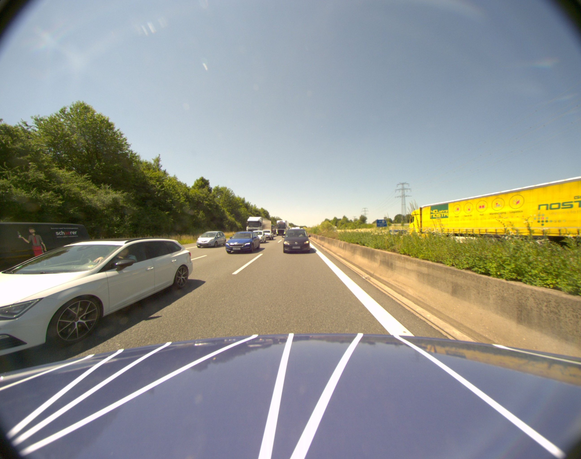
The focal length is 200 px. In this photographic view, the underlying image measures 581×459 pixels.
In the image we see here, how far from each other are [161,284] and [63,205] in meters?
17.5

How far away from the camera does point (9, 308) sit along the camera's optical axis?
2.49 m

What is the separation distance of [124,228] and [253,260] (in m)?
15.5

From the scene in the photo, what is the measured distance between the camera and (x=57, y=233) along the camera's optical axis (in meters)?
6.95

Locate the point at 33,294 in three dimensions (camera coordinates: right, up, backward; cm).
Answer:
(-351, -85, -277)

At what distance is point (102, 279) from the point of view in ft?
11.2

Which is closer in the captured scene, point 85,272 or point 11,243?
point 85,272

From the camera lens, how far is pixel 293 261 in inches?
424

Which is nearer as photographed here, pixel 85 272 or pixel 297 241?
pixel 85 272

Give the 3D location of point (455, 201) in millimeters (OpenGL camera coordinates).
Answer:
(14168, 2634, -17606)

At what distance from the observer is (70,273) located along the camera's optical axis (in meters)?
4.26

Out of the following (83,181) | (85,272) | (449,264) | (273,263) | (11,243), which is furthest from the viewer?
(83,181)

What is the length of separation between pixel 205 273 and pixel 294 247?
612cm

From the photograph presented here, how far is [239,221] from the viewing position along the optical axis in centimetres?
6160

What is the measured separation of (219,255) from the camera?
1357 cm

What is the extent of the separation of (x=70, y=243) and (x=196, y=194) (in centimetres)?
3855

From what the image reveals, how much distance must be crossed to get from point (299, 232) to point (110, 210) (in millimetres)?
16627

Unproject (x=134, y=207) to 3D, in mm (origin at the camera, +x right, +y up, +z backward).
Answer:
(-15954, 2497, -20749)

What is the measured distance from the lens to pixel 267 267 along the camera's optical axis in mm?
9027

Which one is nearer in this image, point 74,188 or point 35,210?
point 35,210

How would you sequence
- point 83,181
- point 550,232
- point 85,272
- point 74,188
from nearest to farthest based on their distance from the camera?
point 85,272 → point 550,232 → point 74,188 → point 83,181

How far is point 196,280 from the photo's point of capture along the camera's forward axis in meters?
7.06

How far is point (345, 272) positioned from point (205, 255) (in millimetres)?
10187
